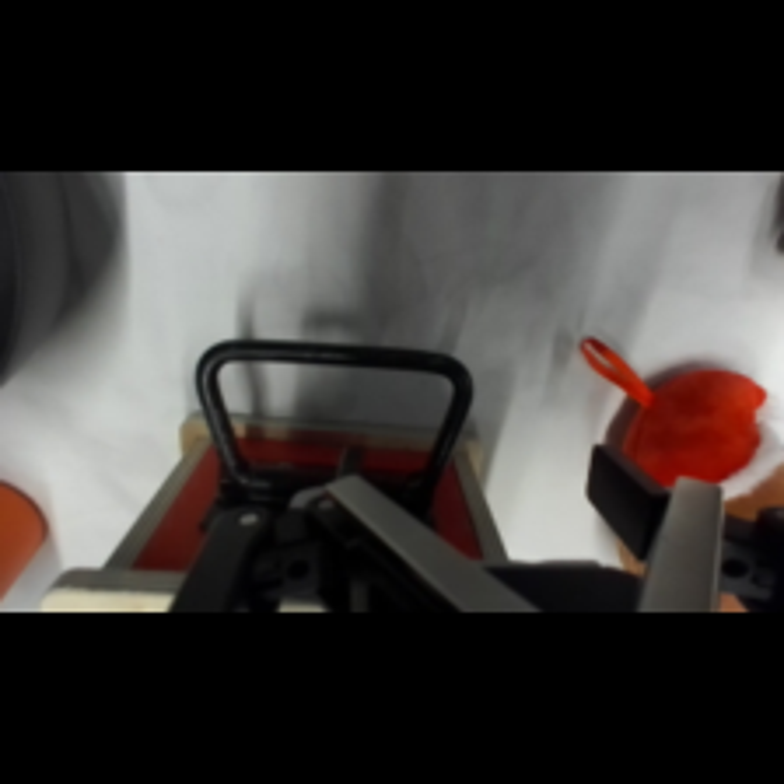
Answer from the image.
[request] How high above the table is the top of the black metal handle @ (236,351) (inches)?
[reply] Measured up from the table, the highest point of the black metal handle @ (236,351) is at 2.2 inches.
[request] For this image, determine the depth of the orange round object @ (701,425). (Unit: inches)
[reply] The orange round object @ (701,425) has a depth from the camera of 7.5 inches.
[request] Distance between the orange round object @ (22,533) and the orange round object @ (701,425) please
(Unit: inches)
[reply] Straight-line distance, the orange round object @ (22,533) to the orange round object @ (701,425): 13.5 inches.
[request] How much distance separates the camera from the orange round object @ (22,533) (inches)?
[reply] In this image, the depth of the orange round object @ (22,533) is roughly 8.9 inches.
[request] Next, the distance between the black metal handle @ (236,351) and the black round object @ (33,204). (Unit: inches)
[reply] The vector from the black metal handle @ (236,351) to the black round object @ (33,204) has a length of 2.8 inches.
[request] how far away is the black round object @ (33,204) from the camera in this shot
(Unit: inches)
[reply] The camera is separated from the black round object @ (33,204) by 5.0 inches.
